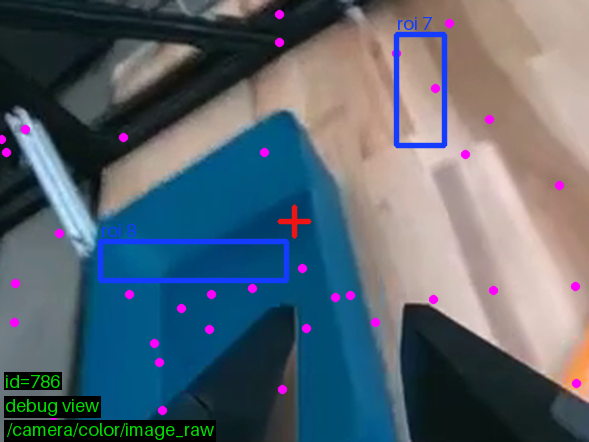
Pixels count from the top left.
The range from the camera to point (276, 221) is 519mm.
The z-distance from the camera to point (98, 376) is 439mm.
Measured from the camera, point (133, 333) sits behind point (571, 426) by 428mm.
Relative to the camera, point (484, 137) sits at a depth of 447mm.
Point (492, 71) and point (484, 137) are 61mm apart.
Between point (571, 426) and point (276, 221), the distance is 455mm.
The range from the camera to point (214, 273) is 528mm.
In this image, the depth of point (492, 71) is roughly 477mm.
